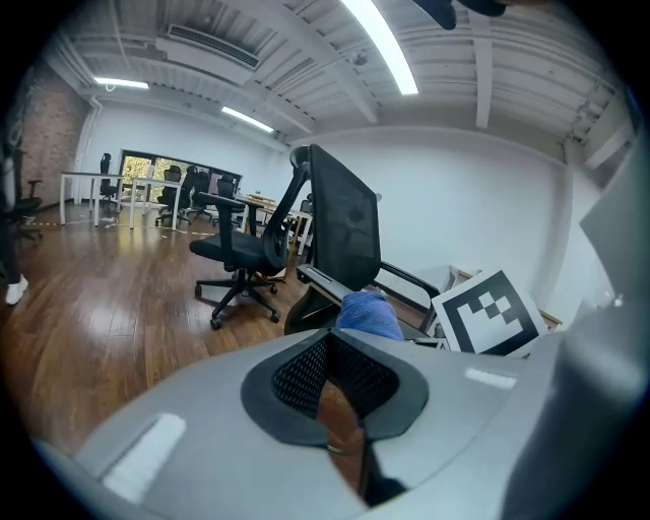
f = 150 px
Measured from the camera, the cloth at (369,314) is 0.18 m away.
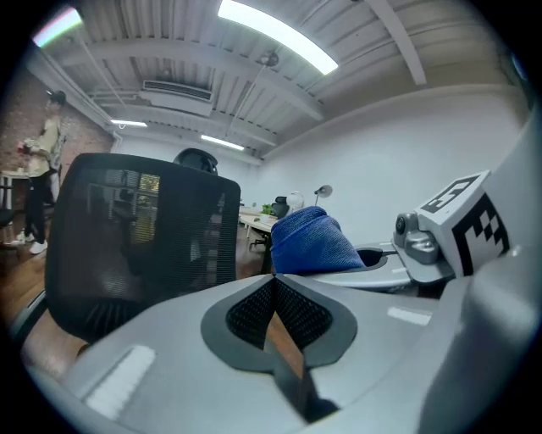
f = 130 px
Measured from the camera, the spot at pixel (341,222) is 1.62 m away.
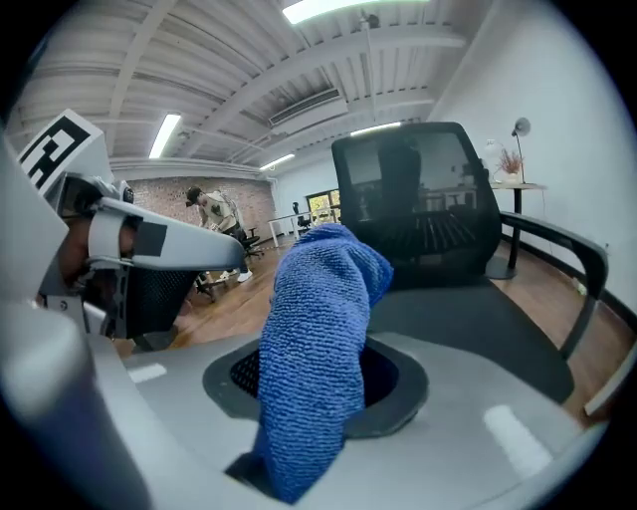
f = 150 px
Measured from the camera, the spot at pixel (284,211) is 5.92 m away.
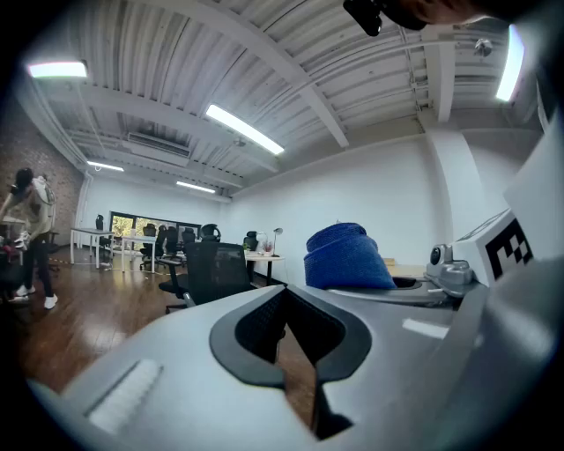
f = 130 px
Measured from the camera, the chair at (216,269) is 0.90 m away.
